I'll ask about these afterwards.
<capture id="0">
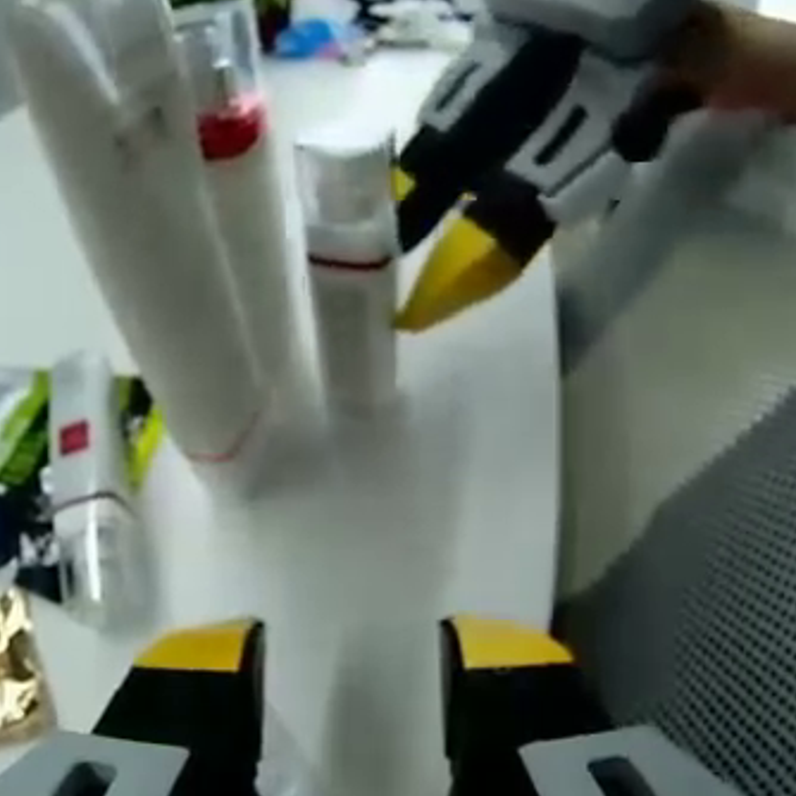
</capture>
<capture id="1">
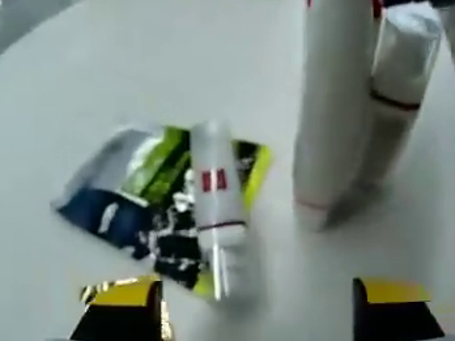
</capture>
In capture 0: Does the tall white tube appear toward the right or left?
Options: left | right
left
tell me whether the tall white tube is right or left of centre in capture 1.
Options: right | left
right
